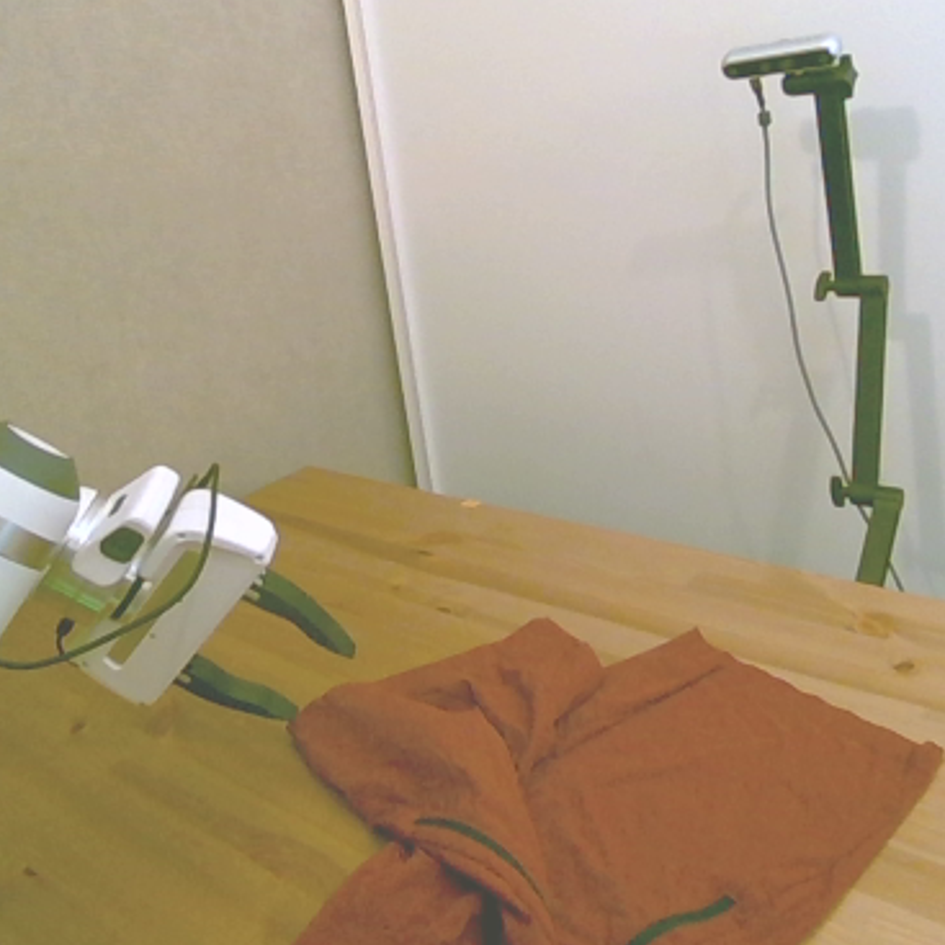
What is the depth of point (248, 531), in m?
0.72
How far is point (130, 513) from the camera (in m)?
0.70
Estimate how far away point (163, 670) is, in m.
0.78
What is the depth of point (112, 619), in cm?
74.6
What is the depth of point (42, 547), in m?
0.64
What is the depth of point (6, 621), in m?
0.63
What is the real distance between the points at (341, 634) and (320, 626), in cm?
2.1
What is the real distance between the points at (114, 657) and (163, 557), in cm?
12.1
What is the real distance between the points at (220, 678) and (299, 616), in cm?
9.7
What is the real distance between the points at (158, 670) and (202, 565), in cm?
11.6
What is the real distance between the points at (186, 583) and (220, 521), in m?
0.06
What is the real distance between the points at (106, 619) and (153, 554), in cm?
8.7
